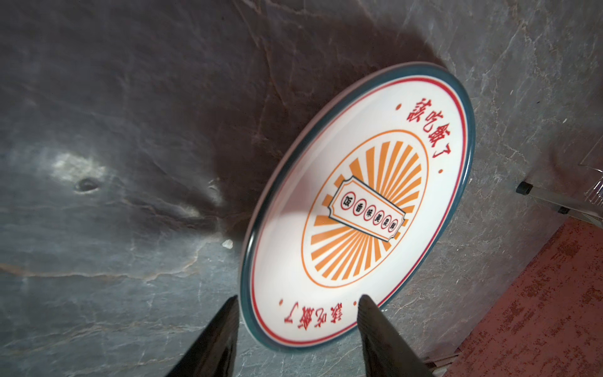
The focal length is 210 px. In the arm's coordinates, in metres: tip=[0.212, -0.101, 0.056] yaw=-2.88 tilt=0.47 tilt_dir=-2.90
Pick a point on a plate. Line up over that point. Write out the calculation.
Plate: pixel (361, 197)
Going straight down, the gripper lands at: (280, 270)
Error right in the image ≈ 0.060 m
Error up in the image ≈ 0.021 m
Image right, in the arm's axes = (cos(yaw), sin(yaw)) = (cos(-2.88), sin(-2.88)) = (-0.966, -0.259)
Image up, in the arm's axes = (-sin(yaw), cos(yaw)) = (0.259, -0.966)
Move = error right * image right + error up * image up = 0.060 * (-0.966, -0.259) + 0.021 * (0.259, -0.966) = (-0.053, -0.036) m
Target = tip + move = (0.212, -0.101) + (-0.053, -0.036) = (0.159, -0.137) m
Distance to move = sqrt((-0.053)^2 + (-0.036)^2) = 0.064 m
Lined up already (within 0.02 m)? 0.064 >= 0.02, so no
